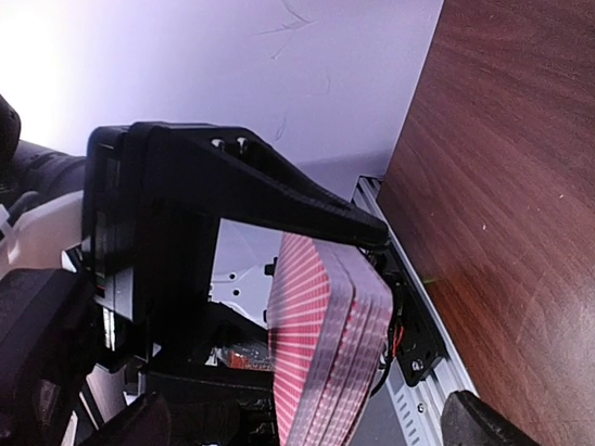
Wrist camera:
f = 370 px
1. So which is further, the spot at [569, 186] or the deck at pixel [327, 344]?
the spot at [569, 186]
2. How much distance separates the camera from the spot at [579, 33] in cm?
18.5 centimetres
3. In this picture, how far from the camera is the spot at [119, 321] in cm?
13.0 centimetres
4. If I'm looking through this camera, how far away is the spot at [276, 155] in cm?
14.5 centimetres
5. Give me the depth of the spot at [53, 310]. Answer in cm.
6.9 centimetres
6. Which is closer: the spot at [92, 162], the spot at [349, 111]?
the spot at [92, 162]
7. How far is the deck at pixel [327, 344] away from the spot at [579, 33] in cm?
27.4 centimetres
